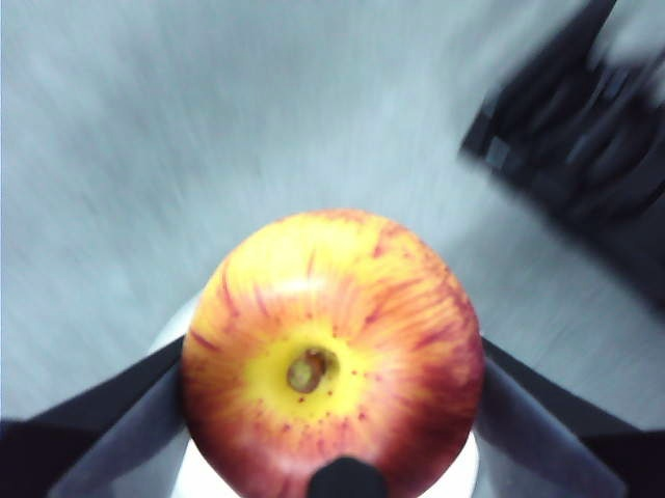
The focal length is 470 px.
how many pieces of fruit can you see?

just one

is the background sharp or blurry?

blurry

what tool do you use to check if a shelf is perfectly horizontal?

a spirit level

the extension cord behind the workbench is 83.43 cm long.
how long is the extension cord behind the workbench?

the extension cord is 83.43 cm long.

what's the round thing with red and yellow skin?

an apple

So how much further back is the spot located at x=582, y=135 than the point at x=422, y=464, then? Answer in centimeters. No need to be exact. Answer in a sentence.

The spot located at x=582, y=135 is farther by 20 cm.

